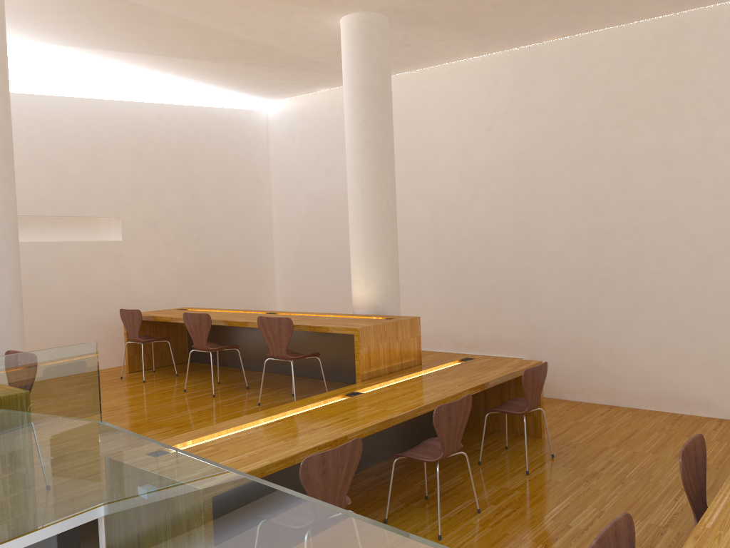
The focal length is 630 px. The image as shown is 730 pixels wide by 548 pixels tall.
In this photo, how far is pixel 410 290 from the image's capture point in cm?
728

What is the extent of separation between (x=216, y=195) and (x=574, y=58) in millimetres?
4483

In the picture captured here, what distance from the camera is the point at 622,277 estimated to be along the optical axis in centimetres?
575

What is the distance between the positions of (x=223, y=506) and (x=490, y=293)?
477 centimetres

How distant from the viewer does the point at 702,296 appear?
5342 millimetres

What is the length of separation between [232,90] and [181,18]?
95.2 inches

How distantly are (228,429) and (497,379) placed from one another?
1.95 m

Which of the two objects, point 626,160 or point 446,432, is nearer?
point 446,432

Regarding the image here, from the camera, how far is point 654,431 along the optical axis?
16.5ft

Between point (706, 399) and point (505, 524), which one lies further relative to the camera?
point (706, 399)

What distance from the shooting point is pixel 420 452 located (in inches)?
141

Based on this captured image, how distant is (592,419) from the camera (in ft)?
17.8

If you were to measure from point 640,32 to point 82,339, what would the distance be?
6.17 metres

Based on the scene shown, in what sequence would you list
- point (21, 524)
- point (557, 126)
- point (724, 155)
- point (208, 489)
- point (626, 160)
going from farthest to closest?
point (557, 126) > point (626, 160) > point (724, 155) > point (21, 524) > point (208, 489)

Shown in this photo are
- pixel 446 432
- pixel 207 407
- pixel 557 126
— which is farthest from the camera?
pixel 557 126

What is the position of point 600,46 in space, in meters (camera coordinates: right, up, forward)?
(2.15, 2.08, 5.77)

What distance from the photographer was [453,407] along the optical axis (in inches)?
134

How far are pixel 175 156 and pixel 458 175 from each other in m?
3.36

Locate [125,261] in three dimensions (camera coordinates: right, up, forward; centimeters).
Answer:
(-267, 14, 703)

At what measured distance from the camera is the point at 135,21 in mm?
5491

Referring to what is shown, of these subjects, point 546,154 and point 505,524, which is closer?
point 505,524

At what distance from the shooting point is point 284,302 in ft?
28.4

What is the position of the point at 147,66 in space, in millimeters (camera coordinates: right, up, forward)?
(-2331, 2217, 6766)
